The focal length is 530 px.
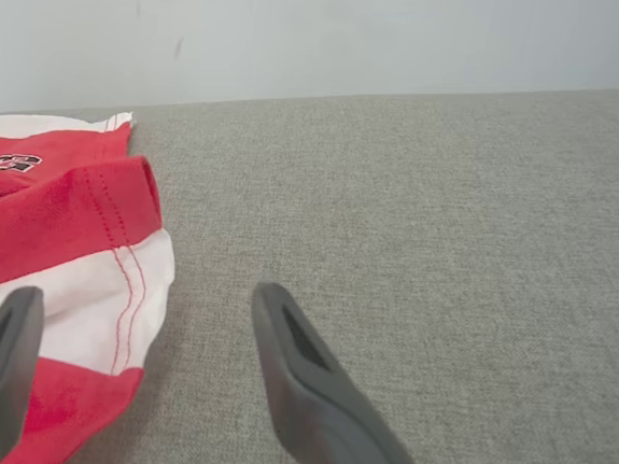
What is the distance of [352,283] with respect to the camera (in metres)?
0.20

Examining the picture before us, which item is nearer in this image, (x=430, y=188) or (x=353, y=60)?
(x=430, y=188)

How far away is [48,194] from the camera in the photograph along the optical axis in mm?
152

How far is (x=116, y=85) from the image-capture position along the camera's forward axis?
51.5cm

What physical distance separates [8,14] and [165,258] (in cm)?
45.4

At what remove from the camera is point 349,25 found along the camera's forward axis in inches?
19.61

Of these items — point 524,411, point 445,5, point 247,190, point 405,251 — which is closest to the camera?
point 524,411

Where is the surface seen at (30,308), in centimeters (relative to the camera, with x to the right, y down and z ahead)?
(-5.3, 1.4, 9.2)

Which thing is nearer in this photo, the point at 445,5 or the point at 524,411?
the point at 524,411

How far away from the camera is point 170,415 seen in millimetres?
150

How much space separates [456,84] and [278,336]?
0.47m

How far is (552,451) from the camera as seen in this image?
0.15 meters

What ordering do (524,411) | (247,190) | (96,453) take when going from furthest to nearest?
1. (247,190)
2. (524,411)
3. (96,453)

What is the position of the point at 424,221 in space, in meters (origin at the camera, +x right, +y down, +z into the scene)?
(0.045, -0.004, 0.235)

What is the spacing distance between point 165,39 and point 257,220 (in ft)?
1.11

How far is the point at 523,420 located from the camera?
0.527 feet

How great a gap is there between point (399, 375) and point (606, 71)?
1.488 ft

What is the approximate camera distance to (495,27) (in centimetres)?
50.5

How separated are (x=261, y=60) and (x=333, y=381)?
461 mm

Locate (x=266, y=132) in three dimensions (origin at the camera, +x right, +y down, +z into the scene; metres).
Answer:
(-0.025, -0.056, 0.310)

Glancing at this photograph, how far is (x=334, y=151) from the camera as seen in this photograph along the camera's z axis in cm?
28.9

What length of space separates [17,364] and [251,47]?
18.30 inches
